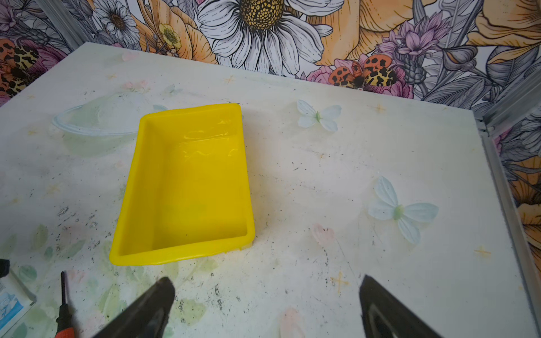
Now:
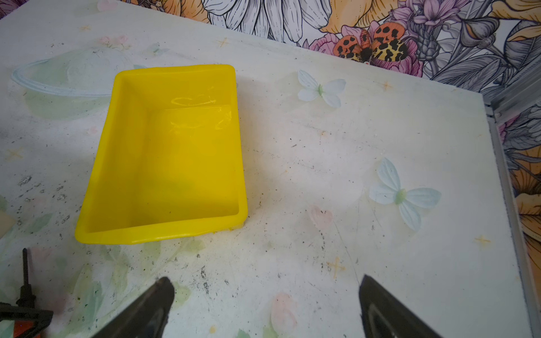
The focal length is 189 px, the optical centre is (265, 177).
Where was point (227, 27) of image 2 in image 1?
[233, 66]
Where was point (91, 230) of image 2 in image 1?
[122, 253]
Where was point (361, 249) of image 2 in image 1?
[363, 264]
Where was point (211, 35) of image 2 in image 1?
[218, 74]
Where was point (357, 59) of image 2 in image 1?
[351, 86]
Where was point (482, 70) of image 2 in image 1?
[469, 89]
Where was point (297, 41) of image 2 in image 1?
[296, 74]
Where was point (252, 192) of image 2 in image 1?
[259, 213]
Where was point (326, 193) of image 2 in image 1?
[328, 211]
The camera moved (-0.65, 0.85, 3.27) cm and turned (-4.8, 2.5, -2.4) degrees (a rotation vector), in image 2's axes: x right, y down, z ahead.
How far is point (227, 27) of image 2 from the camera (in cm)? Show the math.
Match in image 1: (233, 66)
Lens distortion: small, but non-square pixels can throw off triangulation
Estimated depth ≈ 48.8 cm
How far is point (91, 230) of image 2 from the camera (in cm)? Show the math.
Match in image 1: (122, 253)
Lens distortion: small
Without the rotation = (122, 253) rotated by (4.8, -2.5, 2.4) degrees = (110, 231)
Disparity in x = 110 - 91 = 19 px
Pixels from centre = 110 - 265 = -155 px
Depth = (focal length × move right - pixels from centre × move ahead) / disparity = (189 × (-0.65) - (-155) × 3.27) / 19 = (-122.85 - (-506.85)) / 19 = 384 / 19 = 20.2 cm
